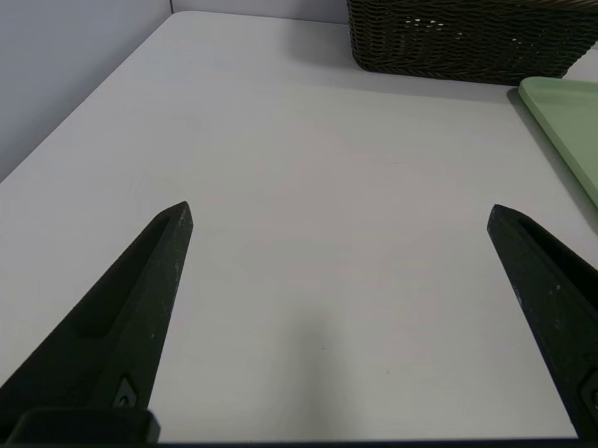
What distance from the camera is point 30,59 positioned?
0.327 meters

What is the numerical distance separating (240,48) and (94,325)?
46.6 centimetres

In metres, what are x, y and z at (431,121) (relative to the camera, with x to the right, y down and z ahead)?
(0.125, -0.096, 0.374)

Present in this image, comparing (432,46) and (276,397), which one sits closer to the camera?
(276,397)

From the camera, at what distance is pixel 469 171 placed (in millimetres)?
317

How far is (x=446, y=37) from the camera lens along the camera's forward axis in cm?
40.4

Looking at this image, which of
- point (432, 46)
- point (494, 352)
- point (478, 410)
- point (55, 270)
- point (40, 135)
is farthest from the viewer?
point (432, 46)

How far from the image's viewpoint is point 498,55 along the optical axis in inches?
16.39

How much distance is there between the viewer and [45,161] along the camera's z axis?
30.2 centimetres

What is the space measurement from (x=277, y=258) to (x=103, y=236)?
108 millimetres

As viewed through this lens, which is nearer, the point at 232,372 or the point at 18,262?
the point at 232,372

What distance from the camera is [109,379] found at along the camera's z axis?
2.74 inches

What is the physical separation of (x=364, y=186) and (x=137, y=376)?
23.6cm

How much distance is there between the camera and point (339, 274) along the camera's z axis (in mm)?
234

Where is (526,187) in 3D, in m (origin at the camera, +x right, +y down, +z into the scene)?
(0.176, -0.028, 0.305)

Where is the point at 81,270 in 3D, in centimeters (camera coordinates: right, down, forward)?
(-12.2, 2.7, 22.9)

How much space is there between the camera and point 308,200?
0.282 meters

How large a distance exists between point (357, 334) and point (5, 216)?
231 mm

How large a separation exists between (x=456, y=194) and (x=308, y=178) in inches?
4.37

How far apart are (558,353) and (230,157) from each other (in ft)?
0.870

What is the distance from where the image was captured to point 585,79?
0.471 m

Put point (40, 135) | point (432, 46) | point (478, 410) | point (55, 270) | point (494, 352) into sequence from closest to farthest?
point (478, 410) < point (494, 352) < point (55, 270) < point (40, 135) < point (432, 46)

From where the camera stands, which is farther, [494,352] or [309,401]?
[494,352]
